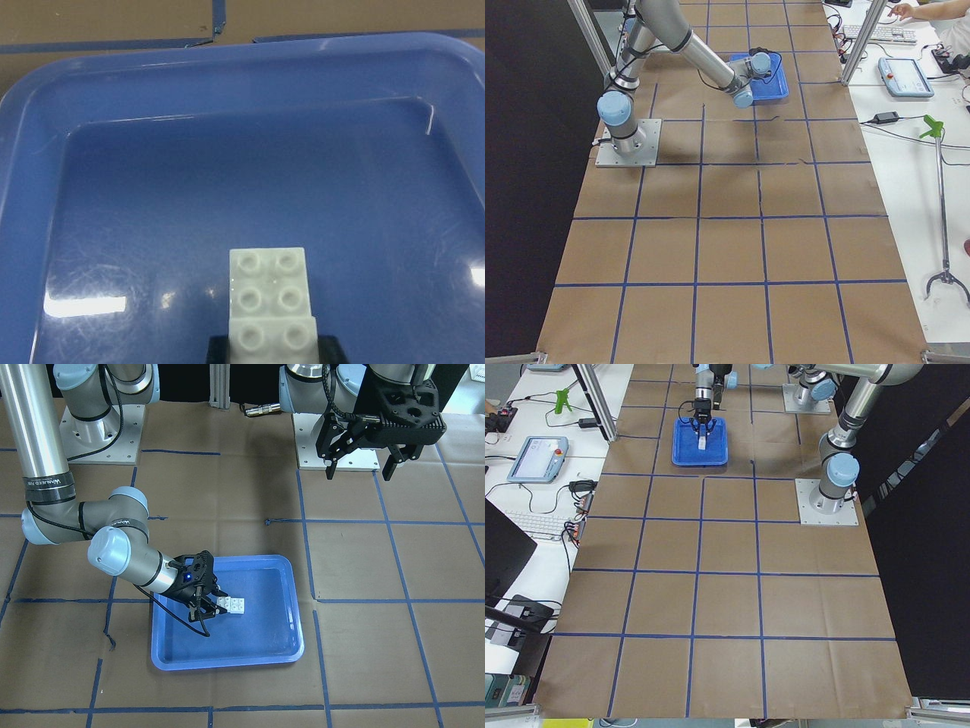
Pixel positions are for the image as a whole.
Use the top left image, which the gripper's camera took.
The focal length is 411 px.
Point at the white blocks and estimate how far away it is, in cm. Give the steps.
Pixel: (273, 342)
Edges: (228, 333), (315, 330)
Size in pixels = √((315 - 228)² + (333 - 330)²) = 87 px
Real size ≈ 3.1 cm
Depth = focal length × real size / size in pixels = 411 × 3.1 / 87 = 14.6 cm
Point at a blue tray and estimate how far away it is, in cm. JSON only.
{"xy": [10, 177], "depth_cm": 18.9}
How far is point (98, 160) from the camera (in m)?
0.23
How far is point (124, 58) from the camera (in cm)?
22.8
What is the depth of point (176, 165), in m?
0.23
